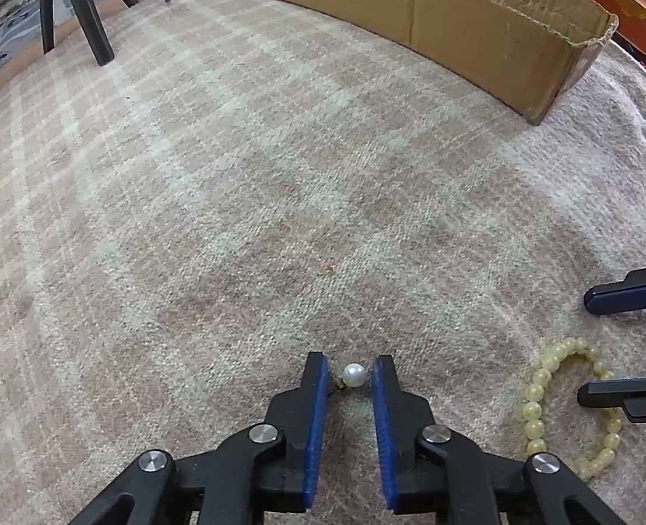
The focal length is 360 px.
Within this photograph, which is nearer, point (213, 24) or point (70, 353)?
point (70, 353)

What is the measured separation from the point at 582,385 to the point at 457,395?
5.9 centimetres

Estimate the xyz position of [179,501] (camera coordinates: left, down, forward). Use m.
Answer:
(0.032, 0.052, 0.061)

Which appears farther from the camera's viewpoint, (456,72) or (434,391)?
(456,72)

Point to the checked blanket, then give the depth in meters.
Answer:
(228,186), 0.158 meters

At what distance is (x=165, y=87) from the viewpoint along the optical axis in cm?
19.8

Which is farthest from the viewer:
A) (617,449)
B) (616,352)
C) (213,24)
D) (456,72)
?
(213,24)

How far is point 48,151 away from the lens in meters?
0.179

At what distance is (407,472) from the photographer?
6.7 cm

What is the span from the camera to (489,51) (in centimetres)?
16.8

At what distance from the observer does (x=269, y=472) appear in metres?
0.068

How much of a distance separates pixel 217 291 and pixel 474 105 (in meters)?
0.175

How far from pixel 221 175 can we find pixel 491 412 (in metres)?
0.153

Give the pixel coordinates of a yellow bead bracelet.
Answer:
(534,407)

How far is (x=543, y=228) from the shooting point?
0.149 meters

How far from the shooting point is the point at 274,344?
0.415 ft

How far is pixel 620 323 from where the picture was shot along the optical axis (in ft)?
0.420

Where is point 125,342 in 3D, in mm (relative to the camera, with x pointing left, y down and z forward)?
(80, 31, 126)

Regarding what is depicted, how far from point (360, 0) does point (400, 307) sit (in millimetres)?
214
